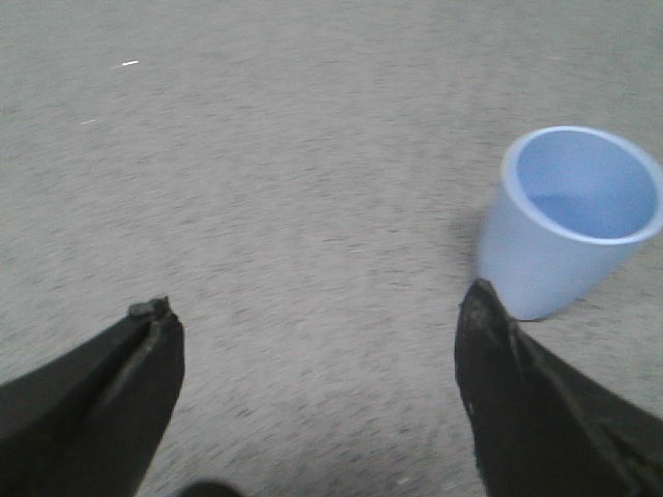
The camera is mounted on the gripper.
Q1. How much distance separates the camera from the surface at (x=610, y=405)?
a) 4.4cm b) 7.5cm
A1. b)

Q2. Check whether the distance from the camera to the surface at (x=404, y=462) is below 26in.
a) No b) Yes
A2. b)

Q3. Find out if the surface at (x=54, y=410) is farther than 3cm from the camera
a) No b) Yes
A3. b)

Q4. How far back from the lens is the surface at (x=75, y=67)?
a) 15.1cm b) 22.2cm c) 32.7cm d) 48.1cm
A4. d)

